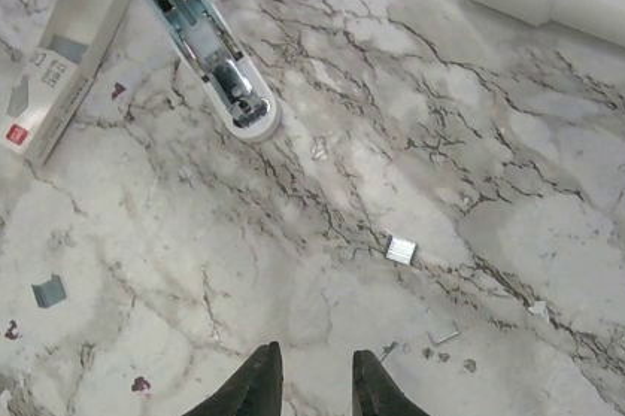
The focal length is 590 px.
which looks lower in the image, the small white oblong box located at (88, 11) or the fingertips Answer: the fingertips
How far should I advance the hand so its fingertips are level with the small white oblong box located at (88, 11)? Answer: approx. 23.2 cm
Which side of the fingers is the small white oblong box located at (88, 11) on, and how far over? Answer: left by 12.6 cm
